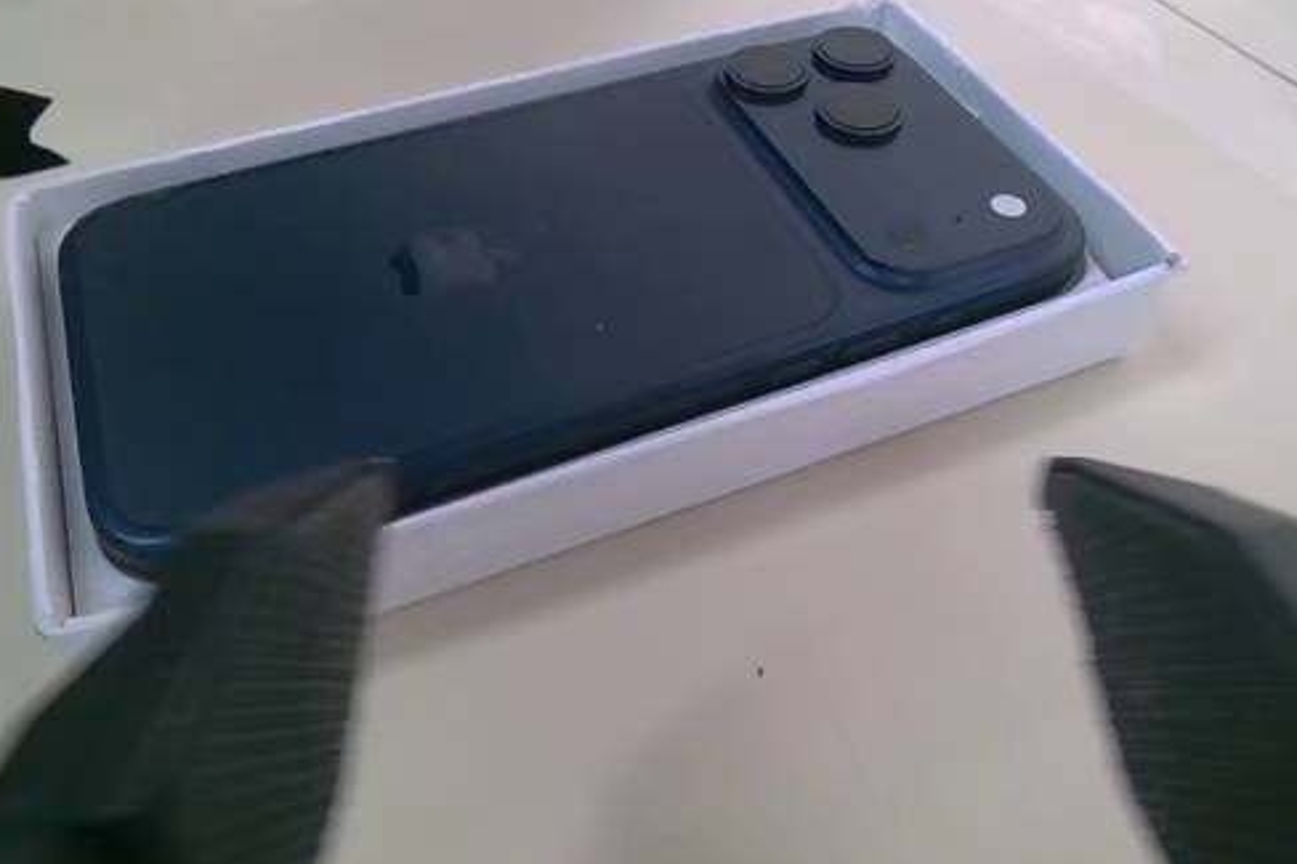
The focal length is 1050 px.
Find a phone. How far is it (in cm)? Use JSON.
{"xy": [482, 301], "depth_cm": 17.4}
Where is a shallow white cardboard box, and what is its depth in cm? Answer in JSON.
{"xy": [623, 487], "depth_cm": 16.2}
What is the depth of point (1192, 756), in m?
0.075
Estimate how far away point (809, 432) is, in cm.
17.2
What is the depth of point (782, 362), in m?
0.168
